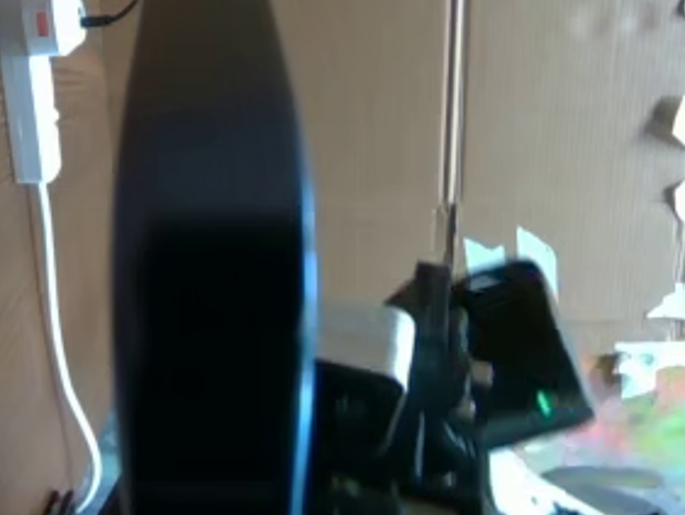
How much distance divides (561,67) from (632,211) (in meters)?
0.22

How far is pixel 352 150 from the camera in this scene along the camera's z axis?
1.04 metres

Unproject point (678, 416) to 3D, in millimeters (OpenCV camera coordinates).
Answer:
(473, 225, 1232)

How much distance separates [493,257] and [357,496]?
0.88m

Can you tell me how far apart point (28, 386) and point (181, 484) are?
0.62 meters

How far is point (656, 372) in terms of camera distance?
3.943 feet

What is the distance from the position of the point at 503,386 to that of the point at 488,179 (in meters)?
0.78

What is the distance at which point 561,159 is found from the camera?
3.536ft

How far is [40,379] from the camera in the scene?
2.145 feet

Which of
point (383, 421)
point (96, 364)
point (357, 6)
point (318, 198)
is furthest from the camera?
point (318, 198)

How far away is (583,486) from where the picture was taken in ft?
4.13

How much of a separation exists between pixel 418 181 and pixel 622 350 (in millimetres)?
386

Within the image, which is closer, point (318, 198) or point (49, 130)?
point (49, 130)

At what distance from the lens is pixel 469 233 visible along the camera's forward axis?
109.6 centimetres

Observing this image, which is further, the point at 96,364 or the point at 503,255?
the point at 503,255

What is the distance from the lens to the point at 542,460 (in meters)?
1.24

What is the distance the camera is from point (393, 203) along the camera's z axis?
3.508 ft

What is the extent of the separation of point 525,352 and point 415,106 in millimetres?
750

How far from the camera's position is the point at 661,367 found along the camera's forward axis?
1.20 m

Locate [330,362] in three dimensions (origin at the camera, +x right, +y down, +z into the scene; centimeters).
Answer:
(-0.4, 2.8, 21.9)

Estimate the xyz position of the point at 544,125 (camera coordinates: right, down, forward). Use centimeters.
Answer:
(25.3, -17.0, 106.0)

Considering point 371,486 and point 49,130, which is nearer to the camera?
point 371,486

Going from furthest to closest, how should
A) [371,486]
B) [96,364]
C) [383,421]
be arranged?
[96,364] > [371,486] > [383,421]
